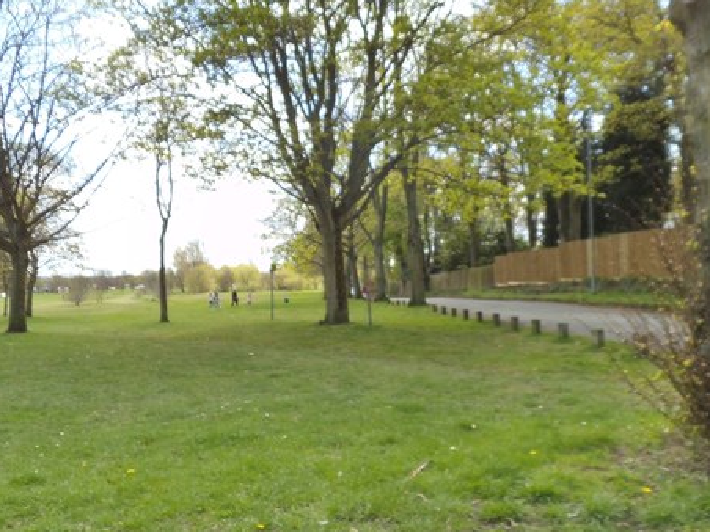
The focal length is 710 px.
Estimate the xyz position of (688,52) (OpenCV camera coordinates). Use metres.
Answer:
(2.63, -1.69, 5.49)

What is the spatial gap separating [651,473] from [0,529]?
14.7 feet

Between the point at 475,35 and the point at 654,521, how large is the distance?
57.9ft

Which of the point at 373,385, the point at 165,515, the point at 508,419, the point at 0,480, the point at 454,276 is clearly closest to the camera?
the point at 165,515

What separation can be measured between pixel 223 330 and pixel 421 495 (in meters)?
20.4

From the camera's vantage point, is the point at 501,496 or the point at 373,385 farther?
the point at 373,385

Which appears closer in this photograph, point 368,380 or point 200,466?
point 200,466

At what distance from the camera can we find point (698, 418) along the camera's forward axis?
506 centimetres

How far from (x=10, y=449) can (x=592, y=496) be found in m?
5.55

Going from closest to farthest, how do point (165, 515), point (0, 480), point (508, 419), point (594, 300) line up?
point (165, 515), point (0, 480), point (508, 419), point (594, 300)

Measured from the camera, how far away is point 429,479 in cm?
523

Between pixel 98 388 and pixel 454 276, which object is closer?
pixel 98 388

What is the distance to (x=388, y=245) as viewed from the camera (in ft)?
211

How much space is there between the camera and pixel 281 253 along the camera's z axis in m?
55.2

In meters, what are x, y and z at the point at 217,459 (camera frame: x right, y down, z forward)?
(-1.18, 1.66, 6.20)

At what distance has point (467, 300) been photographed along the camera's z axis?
132 feet

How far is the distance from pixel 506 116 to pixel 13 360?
45.5 feet

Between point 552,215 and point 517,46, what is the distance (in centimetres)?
2522

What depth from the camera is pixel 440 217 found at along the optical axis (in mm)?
62324

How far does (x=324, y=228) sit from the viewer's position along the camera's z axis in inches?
903

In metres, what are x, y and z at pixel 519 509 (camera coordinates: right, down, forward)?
(1.05, 1.55, 4.54)

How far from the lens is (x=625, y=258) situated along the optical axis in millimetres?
28491

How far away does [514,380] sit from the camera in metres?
10.3
